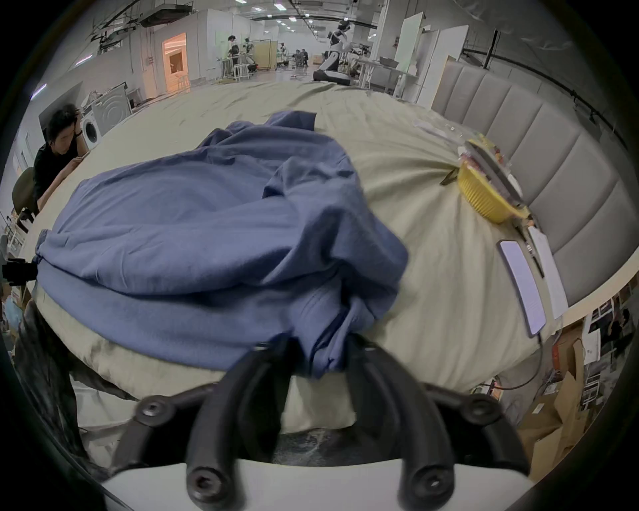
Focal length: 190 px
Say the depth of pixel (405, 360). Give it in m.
0.126 metres, roughly.
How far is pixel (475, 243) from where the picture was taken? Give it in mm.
The depth is 205 millimetres.
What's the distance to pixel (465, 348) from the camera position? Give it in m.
Close to 0.132 metres.
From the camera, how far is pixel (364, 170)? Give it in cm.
24.4 centimetres.
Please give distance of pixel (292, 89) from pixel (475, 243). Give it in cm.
About 72.8 centimetres.
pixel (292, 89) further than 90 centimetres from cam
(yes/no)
No.
